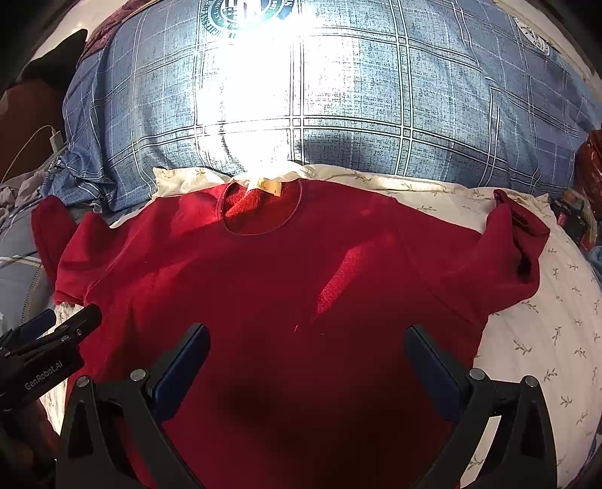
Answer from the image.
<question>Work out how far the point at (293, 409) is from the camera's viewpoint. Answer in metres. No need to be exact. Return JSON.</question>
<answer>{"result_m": 0.11}</answer>
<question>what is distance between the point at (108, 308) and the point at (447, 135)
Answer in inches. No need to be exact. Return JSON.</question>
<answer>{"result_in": 19}</answer>
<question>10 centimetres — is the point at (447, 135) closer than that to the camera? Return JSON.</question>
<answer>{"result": false}</answer>
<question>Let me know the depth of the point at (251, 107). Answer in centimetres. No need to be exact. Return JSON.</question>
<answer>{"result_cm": 28}</answer>
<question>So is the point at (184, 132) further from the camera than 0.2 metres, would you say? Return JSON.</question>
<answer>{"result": true}</answer>
